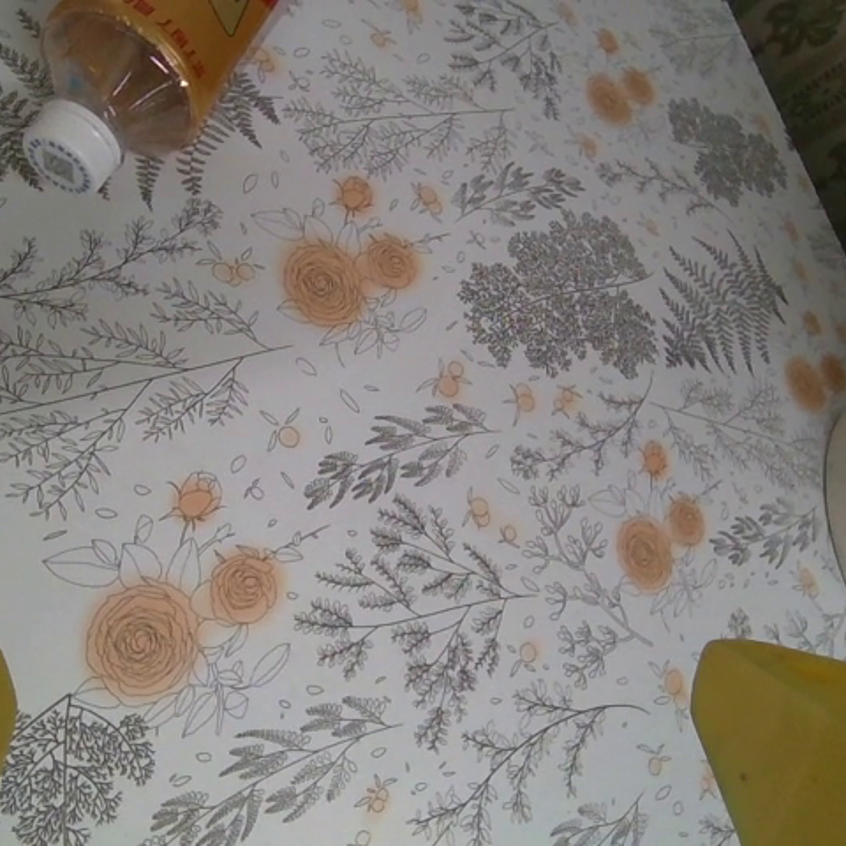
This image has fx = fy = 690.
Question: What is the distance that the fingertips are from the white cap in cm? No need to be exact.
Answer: 21

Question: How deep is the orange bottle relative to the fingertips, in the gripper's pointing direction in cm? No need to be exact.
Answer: 21

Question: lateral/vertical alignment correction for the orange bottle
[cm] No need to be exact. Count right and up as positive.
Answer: (-7, 8)

